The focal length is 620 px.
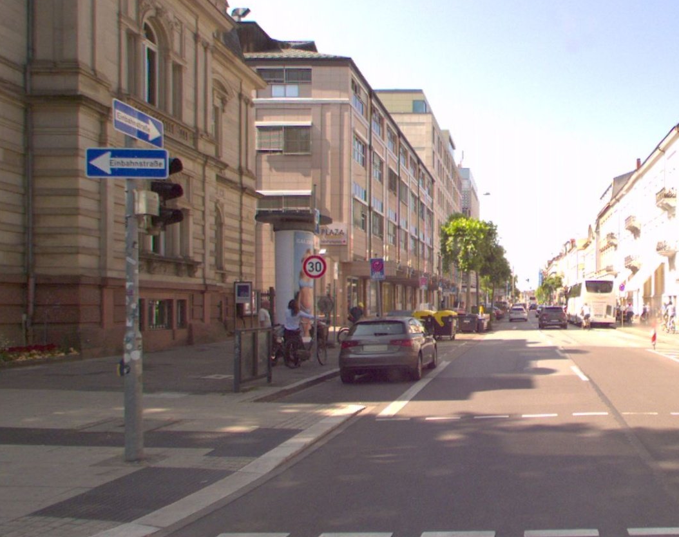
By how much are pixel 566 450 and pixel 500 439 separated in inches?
35.6

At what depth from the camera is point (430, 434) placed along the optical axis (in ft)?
25.1

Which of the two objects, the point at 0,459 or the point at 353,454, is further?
the point at 0,459

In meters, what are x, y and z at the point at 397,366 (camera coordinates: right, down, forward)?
(1.31, 2.04, 13.39)

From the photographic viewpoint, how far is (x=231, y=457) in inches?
277

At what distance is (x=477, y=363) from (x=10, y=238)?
12.2 metres

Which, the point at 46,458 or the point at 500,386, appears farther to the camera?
the point at 500,386

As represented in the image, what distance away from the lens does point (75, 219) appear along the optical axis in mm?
18914

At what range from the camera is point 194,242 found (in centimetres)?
2428

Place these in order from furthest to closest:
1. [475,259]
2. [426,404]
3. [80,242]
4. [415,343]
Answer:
[475,259], [80,242], [415,343], [426,404]

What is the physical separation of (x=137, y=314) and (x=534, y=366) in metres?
12.2

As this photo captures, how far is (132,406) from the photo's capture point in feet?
35.2

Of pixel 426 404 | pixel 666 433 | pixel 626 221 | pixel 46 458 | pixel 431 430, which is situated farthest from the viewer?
pixel 626 221

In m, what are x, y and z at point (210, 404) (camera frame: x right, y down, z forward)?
(-1.86, 2.15, 10.84)

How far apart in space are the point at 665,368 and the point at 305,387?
8.86m

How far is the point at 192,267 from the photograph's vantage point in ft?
77.7

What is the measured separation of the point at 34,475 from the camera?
670cm

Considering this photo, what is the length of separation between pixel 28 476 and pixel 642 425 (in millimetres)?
6502

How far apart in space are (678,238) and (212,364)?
38.0 m

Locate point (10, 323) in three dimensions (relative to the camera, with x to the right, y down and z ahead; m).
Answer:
(-7.66, 1.44, 18.59)

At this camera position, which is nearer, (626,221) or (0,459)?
(0,459)

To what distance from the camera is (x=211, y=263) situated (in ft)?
83.9

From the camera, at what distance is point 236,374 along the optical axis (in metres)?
15.0
